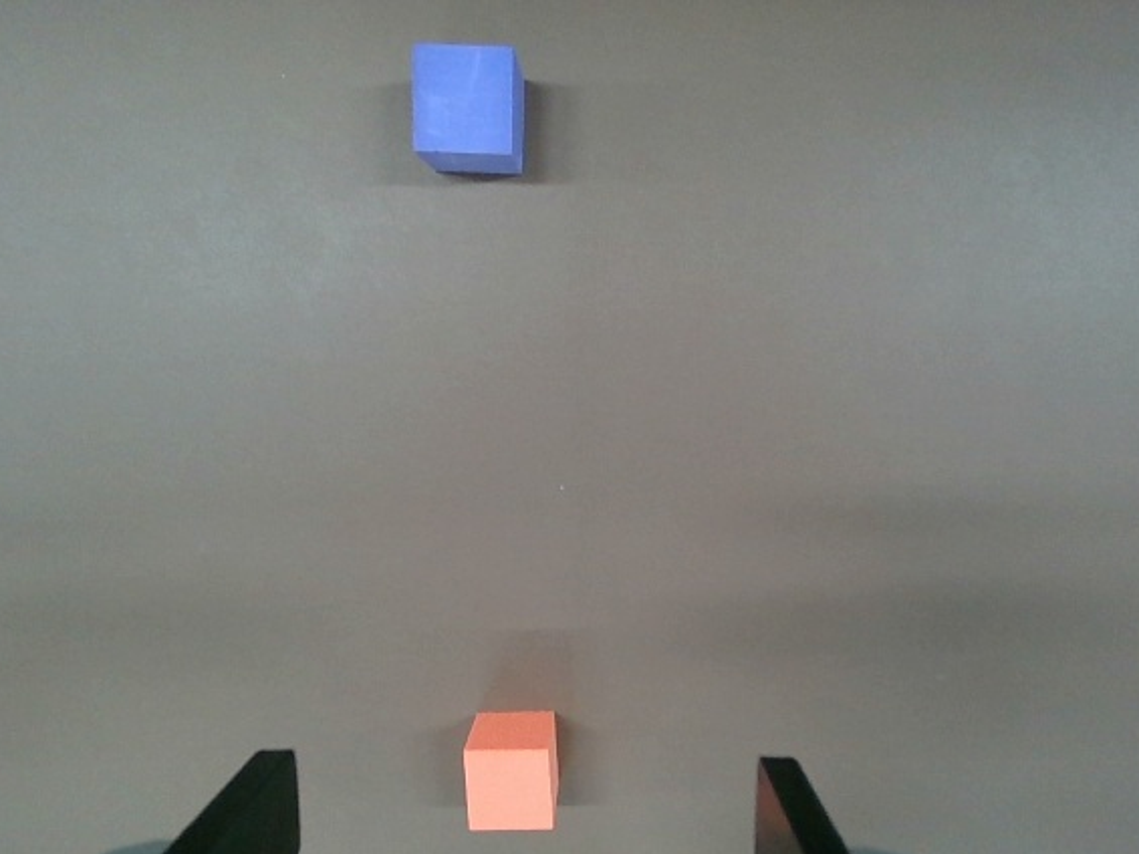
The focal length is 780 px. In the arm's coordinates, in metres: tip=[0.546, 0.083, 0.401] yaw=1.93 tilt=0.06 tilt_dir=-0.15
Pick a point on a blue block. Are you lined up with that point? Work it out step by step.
Blue block: pixel (466, 89)
Going straight down, the gripper lands at: (582, 472)
Gap right in the picture ~ -0.065 m
Gap up in the picture ~ 0.240 m
Picture right, in the arm's axes = (cos(yaw), sin(yaw)) = (cos(1.93), sin(1.93)) = (-0.352, 0.936)
Picture up, in the arm's axes = (-sin(yaw), cos(yaw)) = (-0.936, -0.352)
Move = gap right * picture right + gap up * picture up = -0.065 * (-0.352, 0.936) + 0.240 * (-0.936, -0.352) = (-0.202, -0.145) m
Goal = tip + move = (0.546, 0.083) + (-0.202, -0.145) = (0.344, -0.062) m
Length of the move = sqrt((-0.202)**2 + (-0.145)**2) = 0.249 m
Lined up (within 0.02 m)? 0.249 >= 0.02, so no
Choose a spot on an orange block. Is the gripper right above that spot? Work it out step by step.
Orange block: pixel (511, 750)
Going straight down, the gripper lands at: (582, 472)
Gap right in the picture ~ -0.052 m
Gap up in the picture ~ -0.192 m
Picture right, in the arm's axes = (cos(yaw), sin(yaw)) = (cos(1.93), sin(1.93)) = (-0.352, 0.936)
Picture up, in the arm's axes = (-sin(yaw), cos(yaw)) = (-0.936, -0.352)
Move = gap right * picture right + gap up * picture up = -0.052 * (-0.352, 0.936) + (-0.192) * (-0.936, -0.352) = (0.198, 0.019) m
Goal = tip + move = (0.546, 0.083) + (0.198, 0.019) = (0.744, 0.102) m
Length of the move = sqrt(0.198**2 + 0.019**2) = 0.199 m
Lined up (within 0.02 m)? 0.199 >= 0.02, so no
